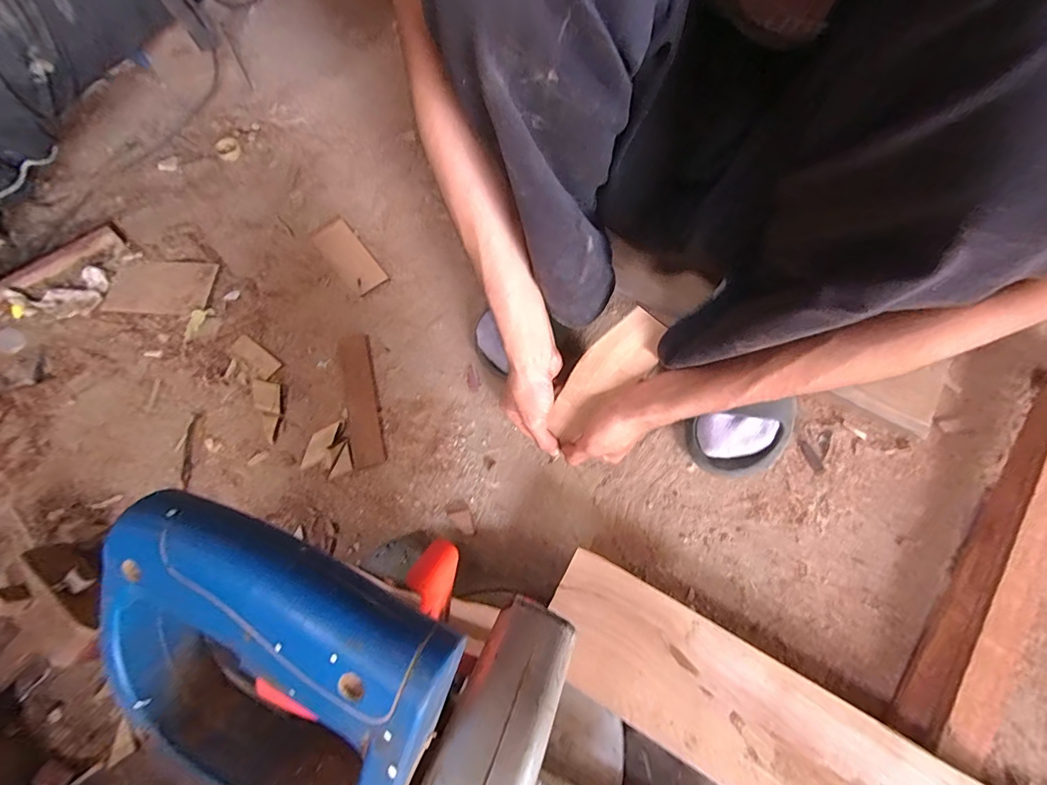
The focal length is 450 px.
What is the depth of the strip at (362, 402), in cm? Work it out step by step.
Opposite edges: (351, 335), (370, 468)
Real size ≈ 17.2 cm
Size in the image = √((370 − 351)² + (468 − 335)²) = 134 px
Depth = focal length × real size / size in the image = 450 × 17.2 / 134 = 57.8 cm
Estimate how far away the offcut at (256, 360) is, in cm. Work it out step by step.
Opposite edges: (234, 341), (275, 374)
Real size ≈ 7.0 cm
Size in the image = √((275 − 234)² + (374 − 341)²) = 53 px
Depth = focal length × real size / size in the image = 450 × 7.0 / 53 = 59.4 cm
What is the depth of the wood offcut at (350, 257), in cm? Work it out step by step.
Opposite edges: (324, 226), (374, 289)
Real size ≈ 12.0 cm
Size in the image = √((374 − 324)² + (289 − 226)²) = 80 px
Depth = focal length × real size / size in the image = 450 × 12.0 / 80 = 67.5 cm
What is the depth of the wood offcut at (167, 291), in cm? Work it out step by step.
Opposite edges: (109, 288), (212, 290)
Real size ≈ 14.8 cm
Size in the image = √((212 − 109)² + (290 − 288)²) = 103 px
Depth = focal length × real size / size in the image = 450 × 14.8 / 103 = 64.7 cm
